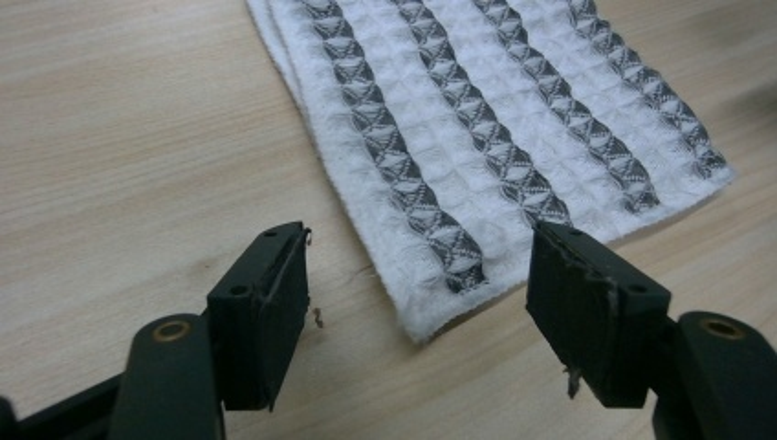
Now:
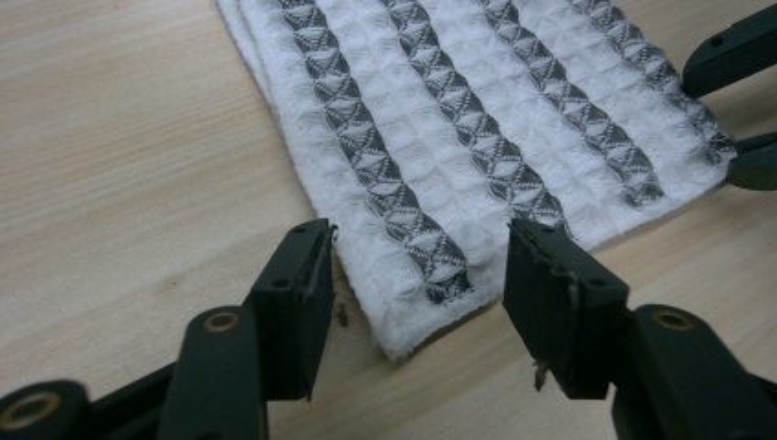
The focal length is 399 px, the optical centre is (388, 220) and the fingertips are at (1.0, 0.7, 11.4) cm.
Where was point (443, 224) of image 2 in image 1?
[461, 221]
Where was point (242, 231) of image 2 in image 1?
[272, 221]
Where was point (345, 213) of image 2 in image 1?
[371, 207]
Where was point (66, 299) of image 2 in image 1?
[105, 277]
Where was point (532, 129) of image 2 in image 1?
[540, 139]
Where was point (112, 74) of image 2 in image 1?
[151, 71]
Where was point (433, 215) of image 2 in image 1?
[451, 212]
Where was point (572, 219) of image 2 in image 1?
[577, 221]
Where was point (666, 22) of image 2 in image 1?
[660, 50]
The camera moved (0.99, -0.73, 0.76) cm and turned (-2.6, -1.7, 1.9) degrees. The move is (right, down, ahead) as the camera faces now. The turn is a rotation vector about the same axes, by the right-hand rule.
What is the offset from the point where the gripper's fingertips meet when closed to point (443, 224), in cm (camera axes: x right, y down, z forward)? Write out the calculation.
Match in image 1: (461, 221)
Lens distortion: small
With the camera's turn undone = (461, 221) rotated by (2.6, 1.7, -1.9) degrees = (473, 200)
Disparity in x = 473 − 443 = 30 px
Pixels from centre = 473 − 388 = 85 px
Depth = (focal length × move right − pixels from centre × move ahead) / disparity = (399 × 0.99 − 85 × 0.76) / 30 = (395.01 − 64.6) / 30 = 330.41 / 30 = 11.0 cm
Right of the camera = (x − centre x) × depth / focal length = (443 − 388) × 11.0 / 399 = 1.5 cm
Down from the camera = (y − centre y) × depth / focal length = (224 − 220) × 11.0 / 399 = 0.1 cm
Offset = (right, down, depth) − fingertips = (1.5, 0.1, 11.0) − (1.0, 0.7, 11.4) = (0.5, -0.6, -0.4) cm
Between the fingers? yes
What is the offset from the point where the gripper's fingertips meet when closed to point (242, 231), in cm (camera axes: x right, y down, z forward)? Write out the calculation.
Match in image 1: (272, 221)
Lens distortion: small
With the camera's turn undone = (272, 221) rotated by (2.6, 1.7, -1.9) degrees = (284, 207)
Disparity in x = 284 − 242 = 42 px
Pixels from centre = 284 − 388 = -104 px
Depth = (focal length × move right − pixels from centre × move ahead) / disparity = (399 × 0.99 − (-104) × 0.76) / 42 = (395.01 − (-79.04)) / 42 = 474.05 / 42 = 11.3 cm
Right of the camera = (x − centre x) × depth / focal length = (242 − 388) × 11.3 / 399 = -4.1 cm
Down from the camera = (y − centre y) × depth / focal length = (231 − 220) × 11.3 / 399 = 0.3 cm
Offset = (right, down, depth) − fingertips = (-4.1, 0.3, 11.3) − (1.0, 0.7, 11.4) = (-5.1, -0.4, -0.1) cm
Between the fingers? no
